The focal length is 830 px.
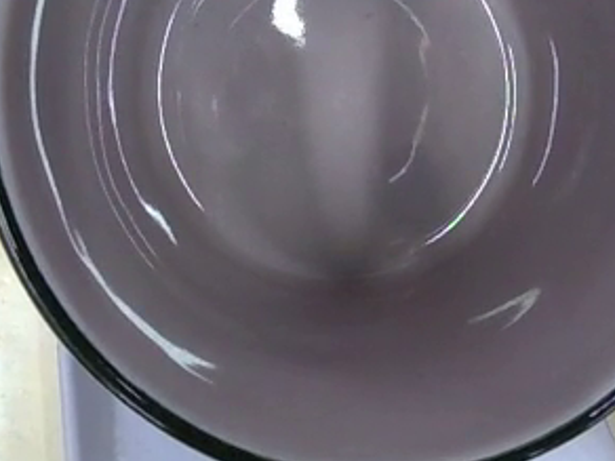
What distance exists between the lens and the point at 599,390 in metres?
0.093

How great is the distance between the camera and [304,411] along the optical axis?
0.330ft

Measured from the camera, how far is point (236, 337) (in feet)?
0.368

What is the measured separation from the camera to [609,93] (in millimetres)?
113

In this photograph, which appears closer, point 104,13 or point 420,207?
point 104,13

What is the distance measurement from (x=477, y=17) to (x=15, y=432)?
4.91 inches

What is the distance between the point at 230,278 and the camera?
12.3 centimetres

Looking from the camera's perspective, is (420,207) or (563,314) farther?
(420,207)

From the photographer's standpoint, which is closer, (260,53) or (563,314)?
(563,314)

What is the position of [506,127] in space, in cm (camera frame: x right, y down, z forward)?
(3.2, -1.6, 13.0)

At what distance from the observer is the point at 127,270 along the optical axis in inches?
4.18

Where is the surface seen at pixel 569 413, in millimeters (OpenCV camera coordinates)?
(31, 22, 93)

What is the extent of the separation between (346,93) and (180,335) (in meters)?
0.049

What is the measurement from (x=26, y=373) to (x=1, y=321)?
1.2 cm

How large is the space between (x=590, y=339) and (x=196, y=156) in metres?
0.063

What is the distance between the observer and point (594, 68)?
11.5 centimetres

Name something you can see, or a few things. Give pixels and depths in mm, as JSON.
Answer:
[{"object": "mauve-grey cup", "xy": [367, 133], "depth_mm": 133}]

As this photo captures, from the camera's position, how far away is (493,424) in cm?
9.6
